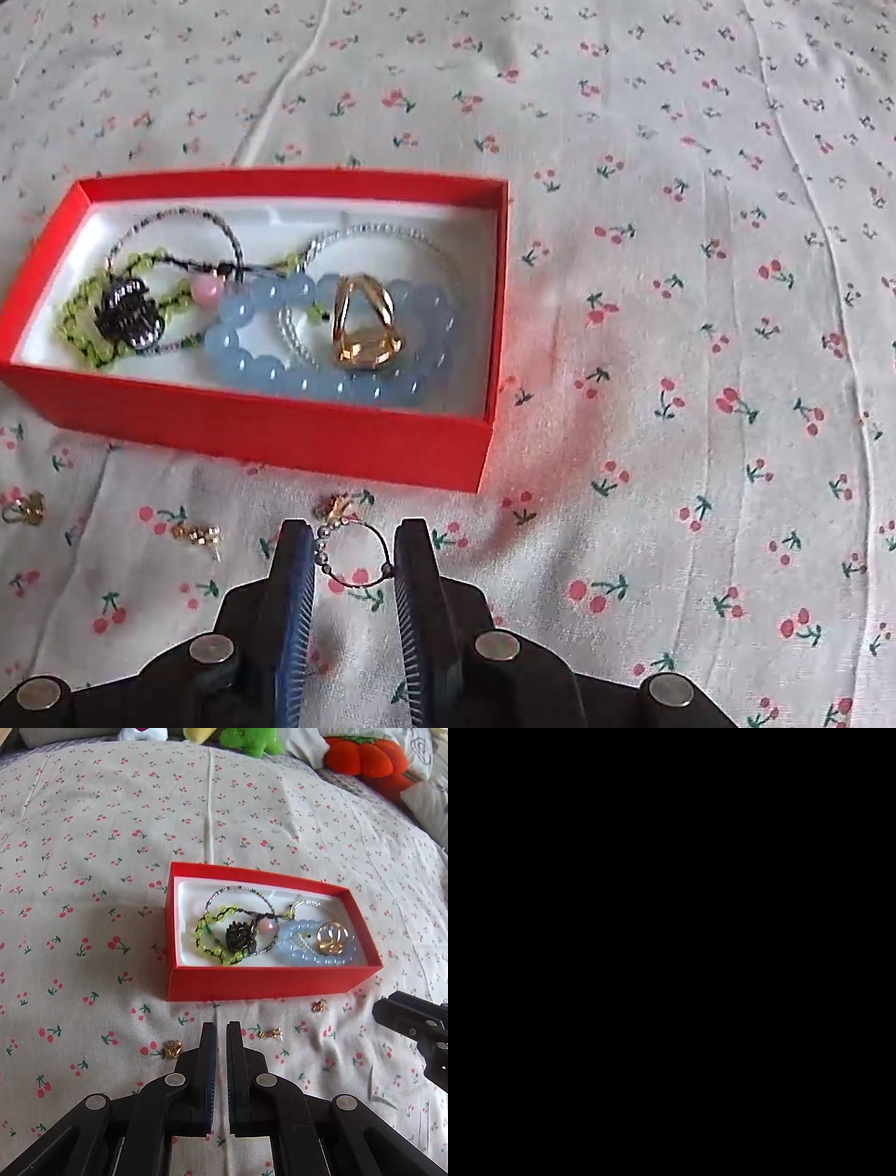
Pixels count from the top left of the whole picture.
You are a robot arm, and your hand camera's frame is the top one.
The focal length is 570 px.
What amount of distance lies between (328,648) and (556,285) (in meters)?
0.165

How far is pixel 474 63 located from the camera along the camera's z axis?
304mm

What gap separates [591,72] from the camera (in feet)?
1.001

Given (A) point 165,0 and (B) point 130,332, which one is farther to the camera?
(A) point 165,0

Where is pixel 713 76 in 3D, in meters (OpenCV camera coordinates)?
(0.178, -0.184, 0.308)

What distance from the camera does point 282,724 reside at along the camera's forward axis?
64 mm

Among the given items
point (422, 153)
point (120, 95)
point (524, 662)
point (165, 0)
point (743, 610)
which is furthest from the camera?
point (165, 0)

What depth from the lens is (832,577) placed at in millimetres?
166

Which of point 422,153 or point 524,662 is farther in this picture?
point 422,153

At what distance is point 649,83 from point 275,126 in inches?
8.71

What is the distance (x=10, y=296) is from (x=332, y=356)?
13.0 centimetres

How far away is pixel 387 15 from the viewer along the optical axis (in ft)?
1.098

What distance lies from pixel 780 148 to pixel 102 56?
19.15 inches

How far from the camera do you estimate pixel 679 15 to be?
31.9cm

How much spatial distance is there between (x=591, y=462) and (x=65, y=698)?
17.1cm

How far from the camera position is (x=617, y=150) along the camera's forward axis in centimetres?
26.2

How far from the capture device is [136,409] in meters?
0.172

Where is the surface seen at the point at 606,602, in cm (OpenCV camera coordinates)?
(5.3, 7.5, 16.8)

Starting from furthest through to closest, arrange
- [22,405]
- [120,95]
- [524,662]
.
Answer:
[120,95]
[22,405]
[524,662]

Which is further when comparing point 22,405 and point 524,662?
point 22,405

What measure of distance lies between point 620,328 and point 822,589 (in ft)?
0.424

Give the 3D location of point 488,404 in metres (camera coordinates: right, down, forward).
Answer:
(0.011, 0.010, 0.151)

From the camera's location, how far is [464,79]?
0.290 metres
